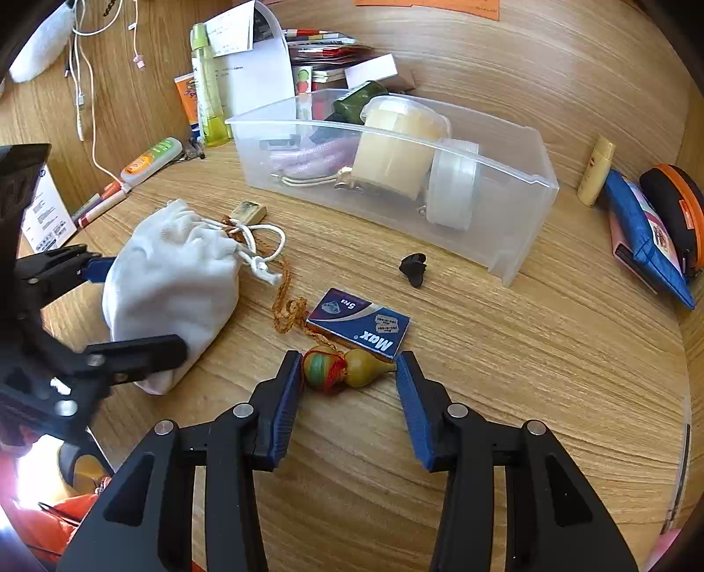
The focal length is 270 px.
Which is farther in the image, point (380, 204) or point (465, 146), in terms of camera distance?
point (380, 204)

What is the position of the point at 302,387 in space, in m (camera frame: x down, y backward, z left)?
(0.042, -0.113, 0.020)

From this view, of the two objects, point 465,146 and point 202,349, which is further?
point 465,146

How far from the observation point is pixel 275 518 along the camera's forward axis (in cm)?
8.1

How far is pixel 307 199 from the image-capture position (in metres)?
0.218

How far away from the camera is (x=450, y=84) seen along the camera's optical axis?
27.5 cm

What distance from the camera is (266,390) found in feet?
0.286

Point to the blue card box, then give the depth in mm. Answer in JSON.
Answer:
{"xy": [358, 324], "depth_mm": 133}

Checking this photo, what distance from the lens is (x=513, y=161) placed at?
22.1 cm

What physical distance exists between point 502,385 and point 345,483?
90mm

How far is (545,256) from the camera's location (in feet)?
0.588

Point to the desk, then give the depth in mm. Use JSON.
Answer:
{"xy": [527, 351], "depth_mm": 128}

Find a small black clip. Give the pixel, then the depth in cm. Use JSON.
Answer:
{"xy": [413, 267], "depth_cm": 15.6}

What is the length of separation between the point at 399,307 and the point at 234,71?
16.02 inches

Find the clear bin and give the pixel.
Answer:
(519,246)

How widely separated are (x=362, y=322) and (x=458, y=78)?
36.4 cm

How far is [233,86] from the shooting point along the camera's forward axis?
0.295 meters

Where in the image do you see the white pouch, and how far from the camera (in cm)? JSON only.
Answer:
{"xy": [174, 286], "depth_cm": 10.7}

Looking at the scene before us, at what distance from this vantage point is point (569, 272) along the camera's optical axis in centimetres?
16.9

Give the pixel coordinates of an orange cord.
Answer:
(289, 306)

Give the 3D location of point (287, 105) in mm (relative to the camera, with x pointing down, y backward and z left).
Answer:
(-200, -236, 65)

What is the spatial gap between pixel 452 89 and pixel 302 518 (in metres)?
0.456

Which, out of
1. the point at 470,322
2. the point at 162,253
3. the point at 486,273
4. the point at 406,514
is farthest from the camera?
the point at 486,273
